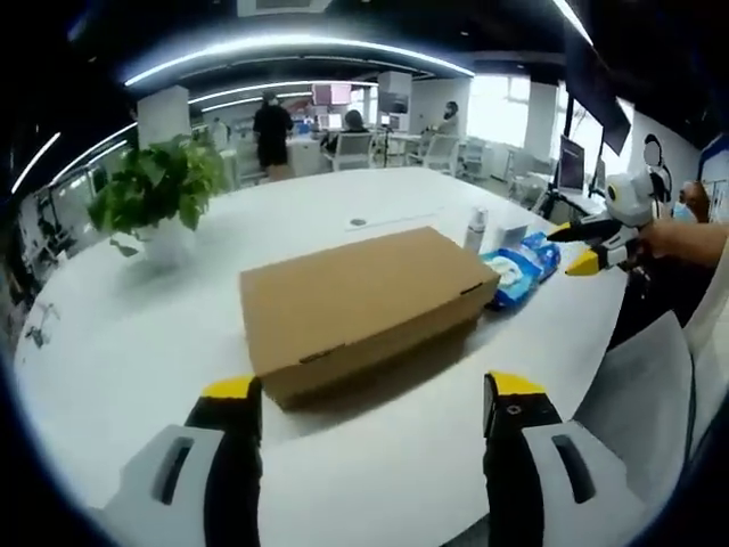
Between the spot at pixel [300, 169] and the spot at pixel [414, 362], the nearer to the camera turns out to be the spot at pixel [414, 362].
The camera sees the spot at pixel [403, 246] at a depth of 33.0 cm.
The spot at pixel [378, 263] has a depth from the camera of 29.6 cm.
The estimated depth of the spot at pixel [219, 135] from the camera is 374.4 cm.
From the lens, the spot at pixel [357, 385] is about 25.4 cm away.
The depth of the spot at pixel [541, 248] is 43.0 cm.
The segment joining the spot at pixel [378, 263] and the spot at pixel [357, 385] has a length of 14.8 cm.
